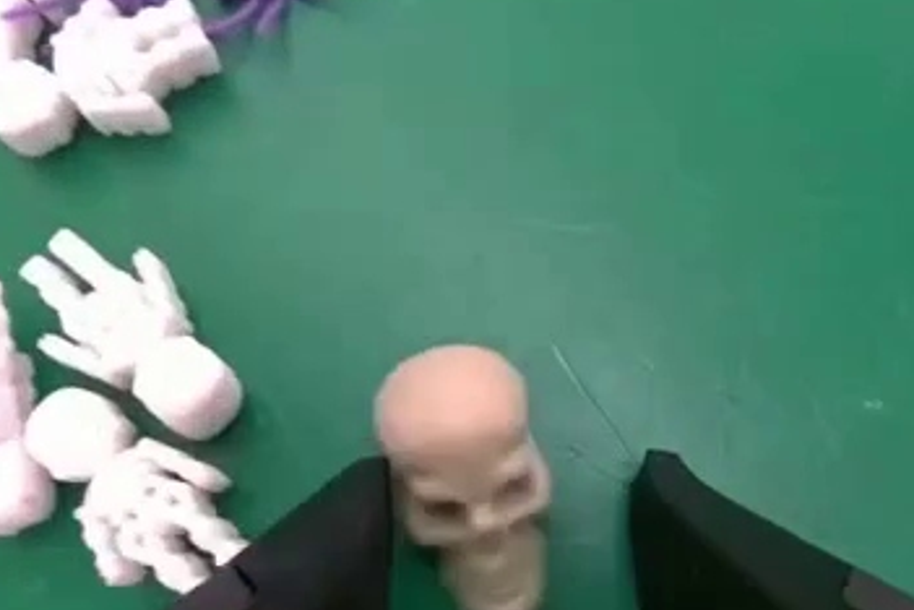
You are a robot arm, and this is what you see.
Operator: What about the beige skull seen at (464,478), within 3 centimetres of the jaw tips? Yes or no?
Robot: yes
